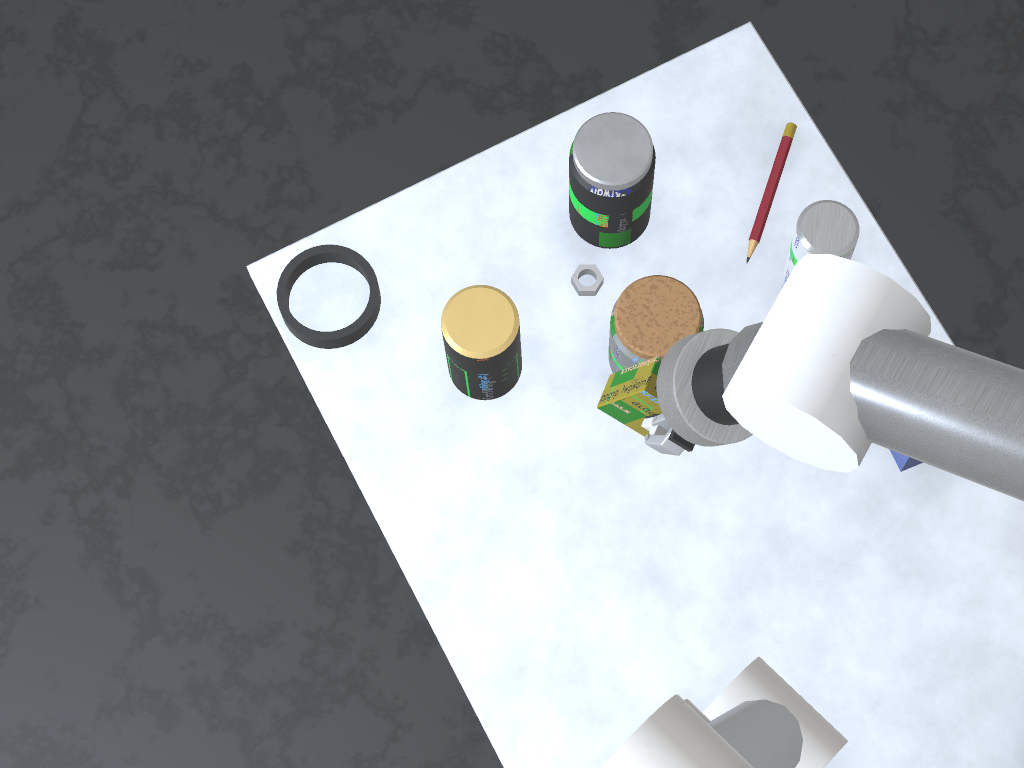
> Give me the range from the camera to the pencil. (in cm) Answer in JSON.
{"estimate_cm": 185}
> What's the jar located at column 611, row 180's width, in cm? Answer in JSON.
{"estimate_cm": 7}
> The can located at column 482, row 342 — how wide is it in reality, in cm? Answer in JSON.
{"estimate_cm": 6}
